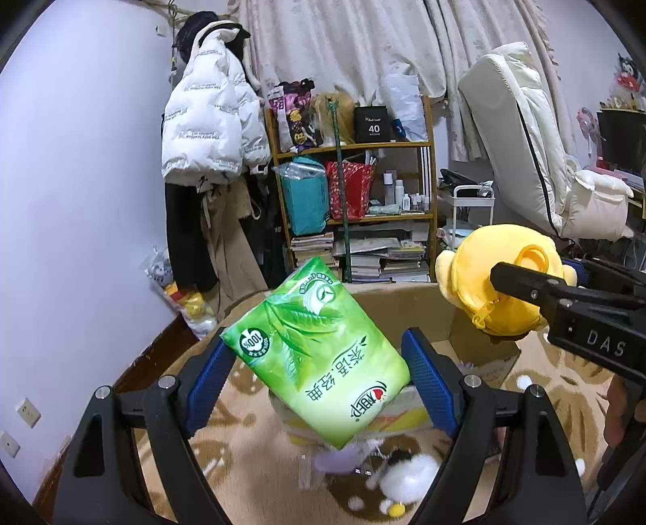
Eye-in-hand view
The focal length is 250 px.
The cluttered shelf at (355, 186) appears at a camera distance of 101.4 cm.
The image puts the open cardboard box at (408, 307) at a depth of 31.4 cm.
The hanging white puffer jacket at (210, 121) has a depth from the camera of 65.4 cm.
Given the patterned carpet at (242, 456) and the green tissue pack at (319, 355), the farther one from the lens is the patterned carpet.
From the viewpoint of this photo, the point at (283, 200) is 105.6 cm away.
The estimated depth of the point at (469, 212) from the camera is 109.1 cm.
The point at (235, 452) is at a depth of 22.3 cm.
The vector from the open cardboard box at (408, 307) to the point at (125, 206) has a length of 112.9 cm.
